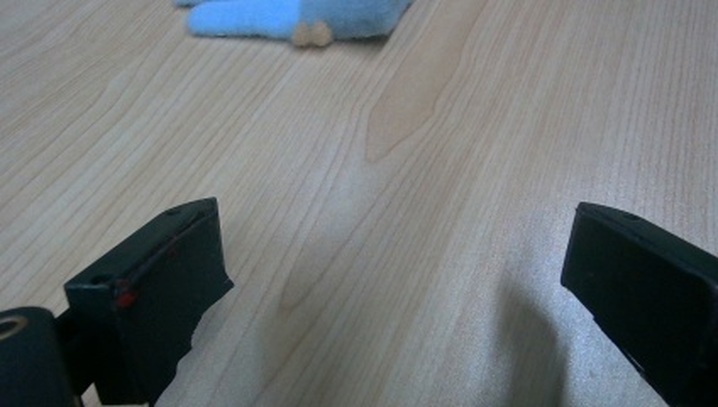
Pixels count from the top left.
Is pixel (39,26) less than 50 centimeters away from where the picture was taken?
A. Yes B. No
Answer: A
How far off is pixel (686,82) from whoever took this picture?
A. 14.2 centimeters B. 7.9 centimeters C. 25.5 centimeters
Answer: A
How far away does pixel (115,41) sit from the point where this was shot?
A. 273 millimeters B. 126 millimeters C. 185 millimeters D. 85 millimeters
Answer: C
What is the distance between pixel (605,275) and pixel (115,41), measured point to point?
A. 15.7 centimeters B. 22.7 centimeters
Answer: B
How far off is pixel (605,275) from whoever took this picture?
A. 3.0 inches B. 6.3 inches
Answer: A
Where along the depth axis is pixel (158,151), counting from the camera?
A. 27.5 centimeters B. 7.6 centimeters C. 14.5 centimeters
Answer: C
